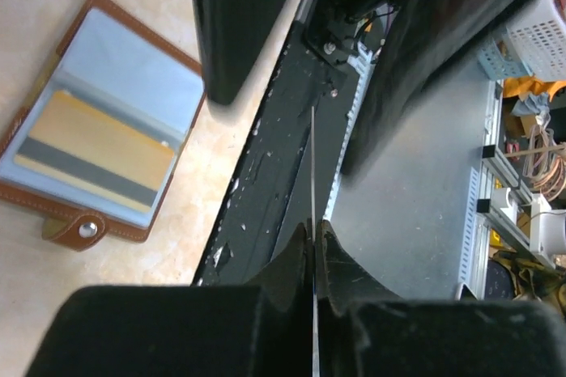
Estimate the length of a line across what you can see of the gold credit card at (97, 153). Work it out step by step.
True span ≈ 5.4 cm
Opposite edges: (79, 188), (116, 119)
Apparent span = √((116 - 79)² + (188 - 119)²) = 78 px
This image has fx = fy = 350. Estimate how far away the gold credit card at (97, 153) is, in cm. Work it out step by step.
Depth = focal length · true span / apparent span = 350 · 5.4 / 78 = 24.2 cm
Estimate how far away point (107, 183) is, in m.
0.242
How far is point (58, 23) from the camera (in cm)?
23.8
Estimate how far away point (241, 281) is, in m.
0.321
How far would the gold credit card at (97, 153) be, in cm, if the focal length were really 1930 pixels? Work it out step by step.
Depth = focal length · true span / apparent span = 1930 · 5.4 / 78 = 133.6 cm
